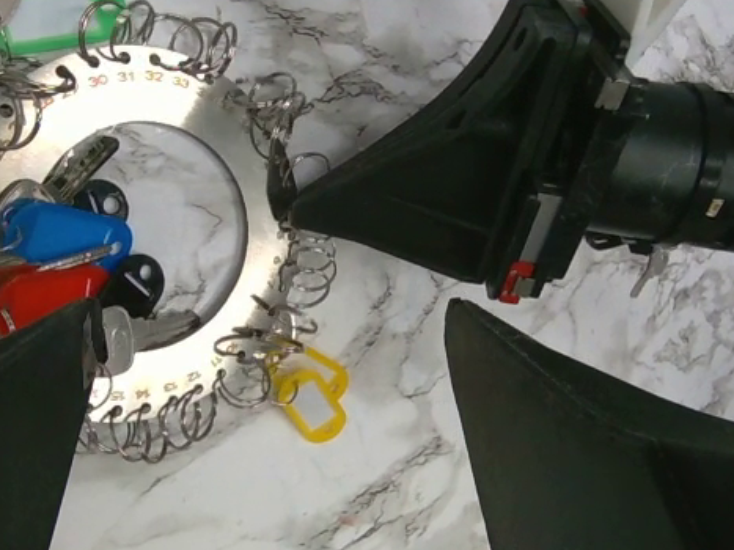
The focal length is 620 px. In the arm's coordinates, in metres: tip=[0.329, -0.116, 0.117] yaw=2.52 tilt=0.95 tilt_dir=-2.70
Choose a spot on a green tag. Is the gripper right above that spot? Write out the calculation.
Green tag: at (43, 27)
Going straight down, the gripper lands at: (134, 268)
Gap right in the image ≈ -0.029 m
Gap up in the image ≈ 0.085 m
Image right, in the arm's axes = (cos(yaw), sin(yaw)) = (cos(2.52), sin(2.52)) = (-0.813, 0.582)
Image up, in the arm's axes = (-sin(yaw), cos(yaw)) = (-0.582, -0.813)
Move = gap right × image right + gap up × image up = -0.029 × (-0.813, 0.582) + 0.085 × (-0.582, -0.813) = (-0.026, -0.086) m
Target = tip + move = (0.329, -0.116) + (-0.026, -0.086) = (0.303, -0.202) m
Distance to move = √((-0.026)² + (-0.086)²) = 0.090 m
Lined up (within 0.02 m)? 0.090 ≥ 0.02, so no
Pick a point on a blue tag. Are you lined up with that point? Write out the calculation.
Blue tag: at (43, 231)
Going straight down, the gripper lands at: (134, 268)
Gap right in the image ≈ -0.034 m
Gap up in the image ≈ 0.017 m
Image right, in the arm's axes = (cos(yaw), sin(yaw)) = (cos(2.52), sin(2.52)) = (-0.813, 0.582)
Image up, in the arm's axes = (-sin(yaw), cos(yaw)) = (-0.582, -0.813)
Move = gap right × image right + gap up × image up = -0.034 × (-0.813, 0.582) + 0.017 × (-0.582, -0.813) = (0.018, -0.034) m
Target = tip + move = (0.329, -0.116) + (0.018, -0.034) = (0.347, -0.150) m
Distance to move = √(0.018² + (-0.034)²) = 0.038 m
Lined up (within 0.02 m)? 0.038 ≥ 0.02, so no
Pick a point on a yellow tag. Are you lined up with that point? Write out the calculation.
Yellow tag: at (308, 401)
Going straight down, the gripper lands at: (134, 268)
Gap right in the image ≈ 0.084 m
Gap up in the image ≈ -0.070 m
Image right, in the arm's axes = (cos(yaw), sin(yaw)) = (cos(2.52), sin(2.52)) = (-0.813, 0.582)
Image up, in the arm's axes = (-sin(yaw), cos(yaw)) = (-0.582, -0.813)
Move = gap right × image right + gap up × image up = 0.084 × (-0.813, 0.582) + (-0.070) × (-0.582, -0.813) = (-0.028, 0.106) m
Target = tip + move = (0.329, -0.116) + (-0.028, 0.106) = (0.301, -0.010) m
Distance to move = √((-0.028)² + 0.106²) = 0.110 m
Lined up (within 0.02 m)? 0.110 ≥ 0.02, so no
